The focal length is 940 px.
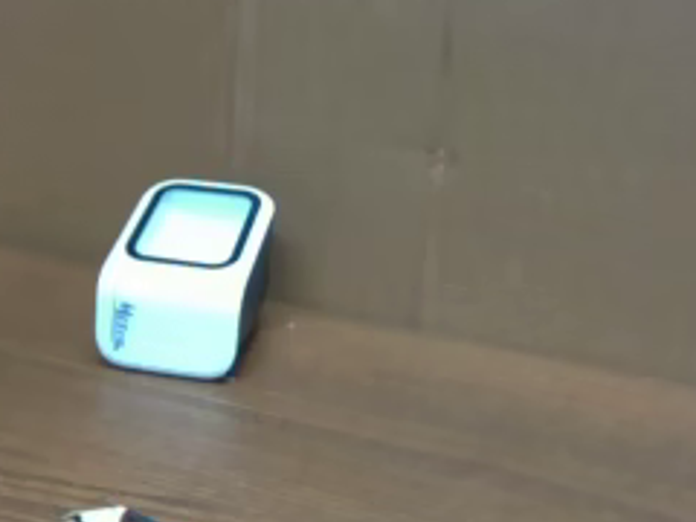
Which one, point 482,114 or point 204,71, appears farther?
point 204,71

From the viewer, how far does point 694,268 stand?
0.588 meters

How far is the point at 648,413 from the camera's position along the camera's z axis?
56.4 cm

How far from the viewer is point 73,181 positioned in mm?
732

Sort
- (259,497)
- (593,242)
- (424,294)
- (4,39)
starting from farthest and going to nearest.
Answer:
(4,39) > (424,294) > (593,242) > (259,497)

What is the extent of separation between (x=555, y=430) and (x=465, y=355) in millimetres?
100

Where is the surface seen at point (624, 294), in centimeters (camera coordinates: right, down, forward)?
(17.2, 2.2, 60.6)

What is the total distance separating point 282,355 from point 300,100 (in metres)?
0.174

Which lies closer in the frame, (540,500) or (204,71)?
(540,500)

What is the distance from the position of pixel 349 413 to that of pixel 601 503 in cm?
14.5

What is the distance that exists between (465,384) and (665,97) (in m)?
0.203

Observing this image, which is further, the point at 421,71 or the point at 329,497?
the point at 421,71

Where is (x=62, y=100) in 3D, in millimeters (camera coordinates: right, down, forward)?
(-219, -122, 714)

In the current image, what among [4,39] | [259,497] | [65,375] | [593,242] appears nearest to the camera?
[259,497]

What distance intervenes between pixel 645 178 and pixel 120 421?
340 mm

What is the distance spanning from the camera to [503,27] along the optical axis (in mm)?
587

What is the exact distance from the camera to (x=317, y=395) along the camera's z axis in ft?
1.806

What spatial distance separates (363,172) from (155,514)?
297 millimetres

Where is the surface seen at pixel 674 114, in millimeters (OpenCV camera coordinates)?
(187, -83, 568)

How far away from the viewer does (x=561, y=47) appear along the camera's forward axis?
57.9 cm

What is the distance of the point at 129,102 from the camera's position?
2.273ft

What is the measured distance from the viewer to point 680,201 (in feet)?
1.903

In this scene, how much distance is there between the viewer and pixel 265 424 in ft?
1.690
